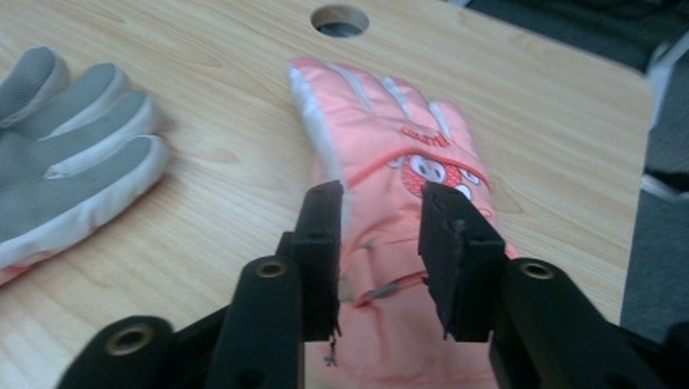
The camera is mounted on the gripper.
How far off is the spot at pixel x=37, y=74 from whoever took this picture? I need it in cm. 20.9 centimeters
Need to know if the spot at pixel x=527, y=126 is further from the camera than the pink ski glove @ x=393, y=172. yes
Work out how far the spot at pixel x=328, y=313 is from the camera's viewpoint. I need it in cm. 8.1 centimeters
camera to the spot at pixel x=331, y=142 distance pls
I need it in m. 0.165 meters
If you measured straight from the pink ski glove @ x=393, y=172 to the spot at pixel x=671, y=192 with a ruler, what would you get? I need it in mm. 1194 millimeters
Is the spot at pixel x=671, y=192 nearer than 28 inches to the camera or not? no
